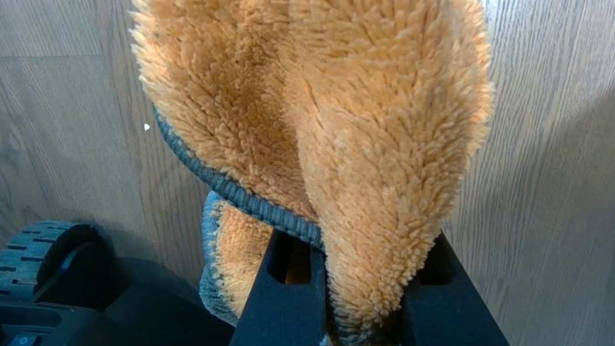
Question: Report the depth value at pixel (x=90, y=44).
(A) 13.9 cm
(B) 40.8 cm
(C) 23.8 cm
Answer: (B) 40.8 cm

Question: In this picture, how far from the camera is pixel (x=499, y=166)?
(A) 22.5 cm
(B) 81.6 cm
(C) 42.8 cm
(D) 155.5 cm
Answer: (C) 42.8 cm

Question: From where this photo was taken, how far away is pixel (x=608, y=233)?
(A) 46.7 cm
(B) 21.9 cm
Answer: (A) 46.7 cm

Question: What is the depth value of pixel (x=90, y=270)?
(A) 82.4 cm
(B) 47.7 cm
Answer: (B) 47.7 cm

Question: Compute the depth of pixel (x=120, y=103) in camera coordinates.
(A) 9.1 cm
(B) 19.9 cm
(C) 43.3 cm
(D) 4.2 cm
Answer: (C) 43.3 cm

Question: What distance separates pixel (x=499, y=166) from pixel (x=90, y=44)?
(A) 47.9 cm
(B) 84.2 cm
Answer: (A) 47.9 cm

